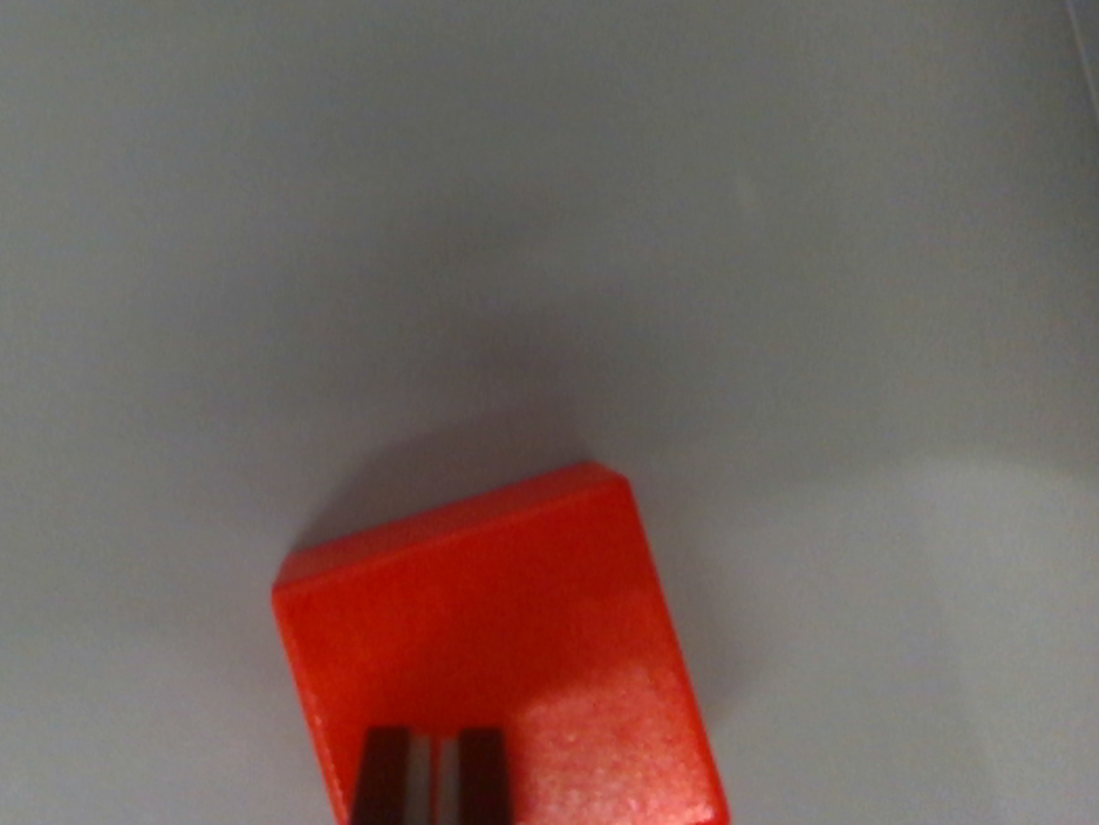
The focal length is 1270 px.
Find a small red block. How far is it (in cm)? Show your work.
Location: (506, 606)
Endpoints: (315, 747), (673, 637)
Apparent span = sqrt((673 - 315)**2 + (747 - 637)**2) = 375 px
Physical span ~ 4.3 cm
Depth = focal length * physical span / apparent span = 1270 * 4.3 / 375 = 14.6 cm
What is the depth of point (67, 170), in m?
0.16
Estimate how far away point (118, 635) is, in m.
0.17
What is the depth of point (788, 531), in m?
0.17
